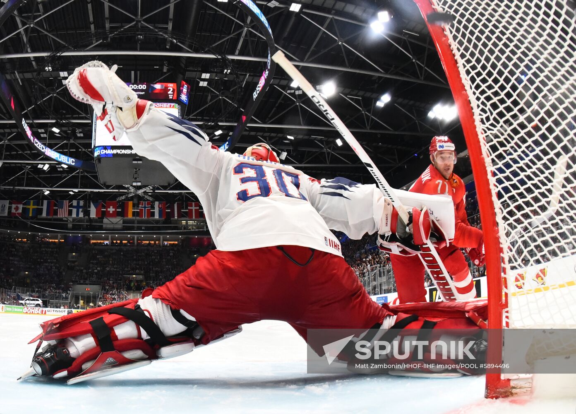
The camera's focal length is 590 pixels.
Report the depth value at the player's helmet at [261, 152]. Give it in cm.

That's 291.1 cm.

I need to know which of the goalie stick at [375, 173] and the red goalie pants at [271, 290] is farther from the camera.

The goalie stick, it's more distant.

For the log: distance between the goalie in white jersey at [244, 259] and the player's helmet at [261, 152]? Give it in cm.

Looks like 74.6 cm.

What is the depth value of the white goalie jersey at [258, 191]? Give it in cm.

The depth is 252.7 cm.

